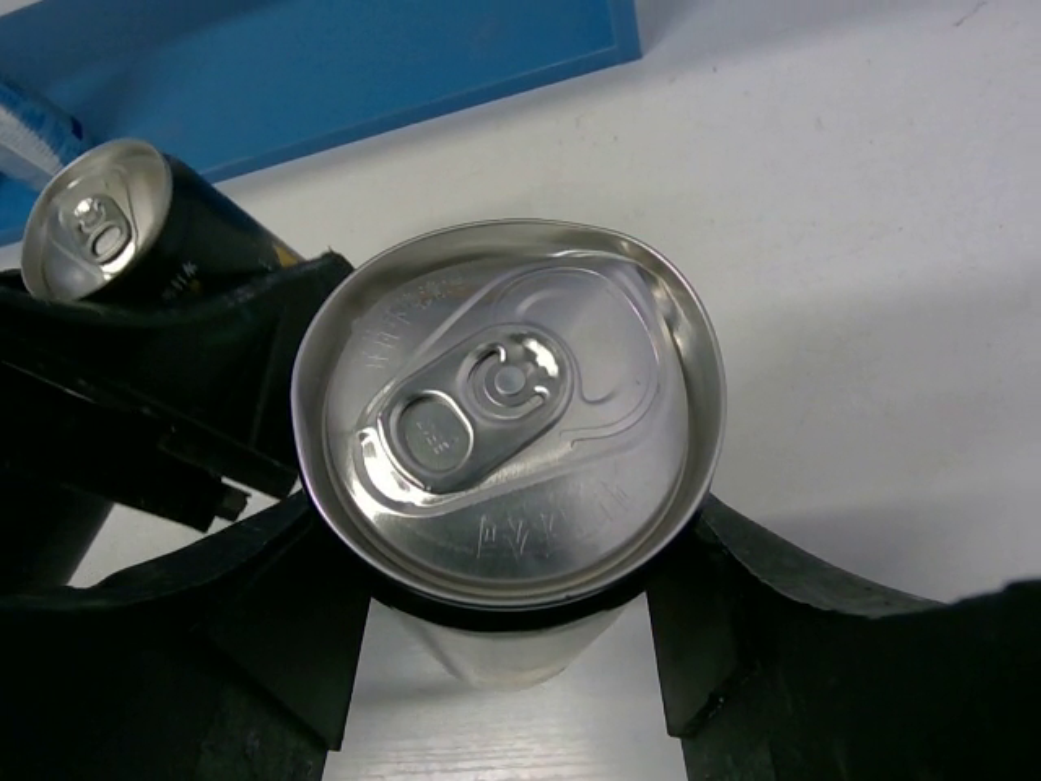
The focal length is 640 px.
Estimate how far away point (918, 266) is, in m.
0.262
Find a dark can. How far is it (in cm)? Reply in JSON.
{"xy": [127, 226], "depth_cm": 17.8}
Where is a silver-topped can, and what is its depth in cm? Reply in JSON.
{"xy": [508, 383], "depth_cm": 8.7}
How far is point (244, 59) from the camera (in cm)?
39.4
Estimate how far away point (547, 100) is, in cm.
33.5
